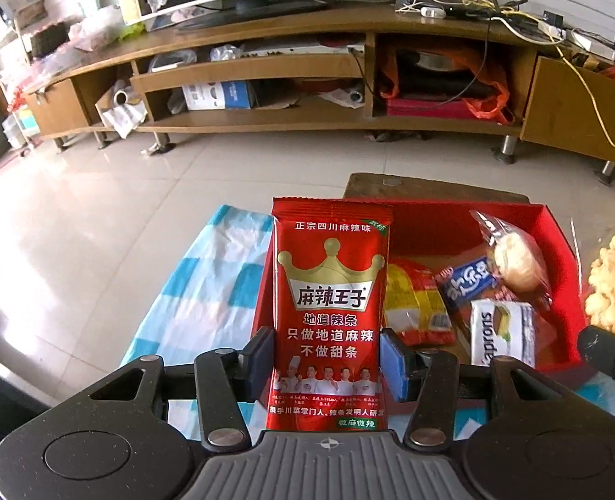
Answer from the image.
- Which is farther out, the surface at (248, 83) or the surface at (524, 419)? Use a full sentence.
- Measured from the camera, the farther of the surface at (248, 83) and the surface at (524, 419) is the surface at (248, 83).
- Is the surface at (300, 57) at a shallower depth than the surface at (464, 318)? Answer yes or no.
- No.
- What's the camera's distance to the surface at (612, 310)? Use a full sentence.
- From the look of it, the surface at (612, 310) is 11.0 centimeters from the camera.
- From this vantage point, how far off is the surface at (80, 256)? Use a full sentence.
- From the viewpoint of this photo, the surface at (80, 256) is 81.9 centimeters away.
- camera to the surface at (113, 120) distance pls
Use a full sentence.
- The surface at (113, 120) lies at roughly 100.7 centimeters from the camera.
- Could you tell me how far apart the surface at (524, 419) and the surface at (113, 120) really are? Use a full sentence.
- Going straight from the surface at (524, 419) to the surface at (113, 120) covers 129.8 centimeters.
